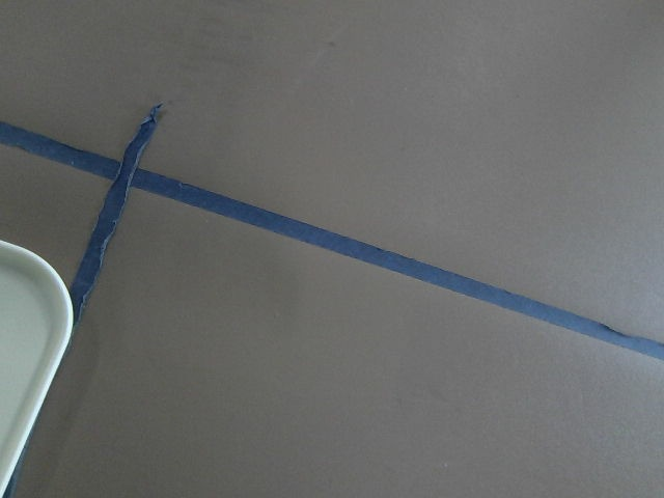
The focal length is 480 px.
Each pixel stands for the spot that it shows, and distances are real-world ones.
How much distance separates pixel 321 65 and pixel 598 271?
21.1 centimetres

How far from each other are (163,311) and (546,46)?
0.944 feet

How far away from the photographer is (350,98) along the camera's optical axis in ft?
0.901

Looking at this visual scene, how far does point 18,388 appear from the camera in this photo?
209mm

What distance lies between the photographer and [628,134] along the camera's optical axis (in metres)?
0.324

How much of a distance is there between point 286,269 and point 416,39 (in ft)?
0.527

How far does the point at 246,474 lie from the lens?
234mm

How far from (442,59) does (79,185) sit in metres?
0.216

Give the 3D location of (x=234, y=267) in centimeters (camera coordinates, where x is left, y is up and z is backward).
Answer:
(5.0, -0.8, -24.6)

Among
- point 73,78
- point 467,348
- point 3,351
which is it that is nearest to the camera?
point 3,351

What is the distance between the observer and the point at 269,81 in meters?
0.264

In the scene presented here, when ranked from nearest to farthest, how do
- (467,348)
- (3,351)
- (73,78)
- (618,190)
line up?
(3,351) → (73,78) → (467,348) → (618,190)

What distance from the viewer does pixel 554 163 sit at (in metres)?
0.305

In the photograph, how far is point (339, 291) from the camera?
258 mm

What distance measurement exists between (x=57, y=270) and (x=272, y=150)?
0.392ft

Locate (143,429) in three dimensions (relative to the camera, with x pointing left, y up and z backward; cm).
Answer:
(8.8, -8.3, -22.5)

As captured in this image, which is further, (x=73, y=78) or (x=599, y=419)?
(x=599, y=419)

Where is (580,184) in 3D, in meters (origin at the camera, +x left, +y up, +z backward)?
(-0.158, 0.043, -0.308)

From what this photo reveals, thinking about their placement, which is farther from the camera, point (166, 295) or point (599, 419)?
point (599, 419)

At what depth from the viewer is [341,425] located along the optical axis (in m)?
0.249

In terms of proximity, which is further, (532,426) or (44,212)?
(532,426)

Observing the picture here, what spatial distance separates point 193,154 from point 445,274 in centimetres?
15.2

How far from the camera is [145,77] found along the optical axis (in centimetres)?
24.7
